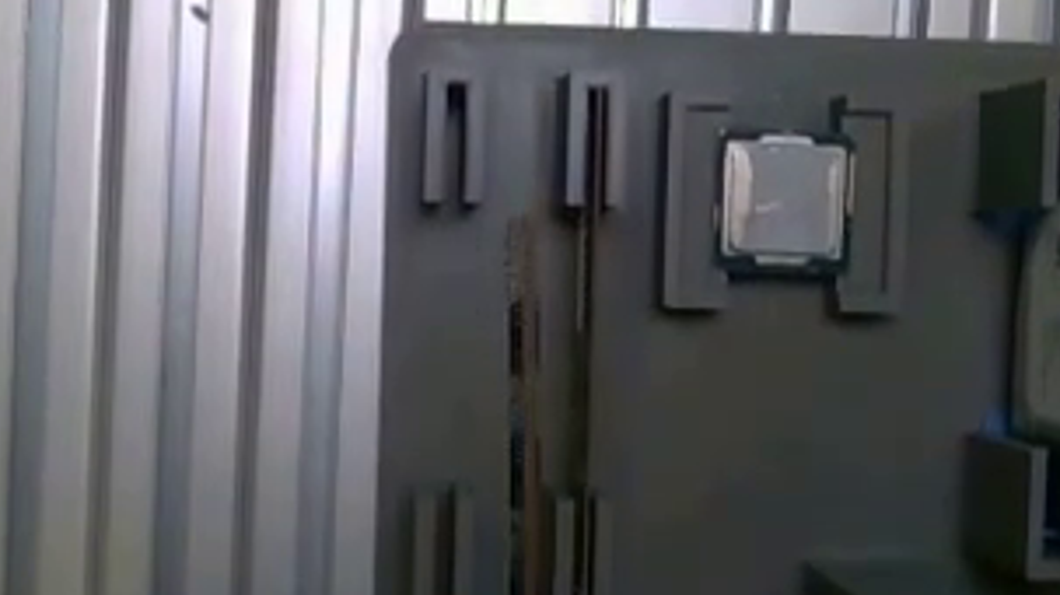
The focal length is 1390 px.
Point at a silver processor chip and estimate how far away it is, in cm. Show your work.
Pixel: (781, 218)
Edge pixels: (783, 134), (783, 267)
Size in the image = 267 - 134 = 133 px
Physical size: about 3.5 cm
Distance = focal length * physical size / size in the image = 1390 * 3.5 / 133 = 36.6 cm
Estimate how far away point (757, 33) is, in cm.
37.4
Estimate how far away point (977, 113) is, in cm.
37.3
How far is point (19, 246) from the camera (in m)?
0.373
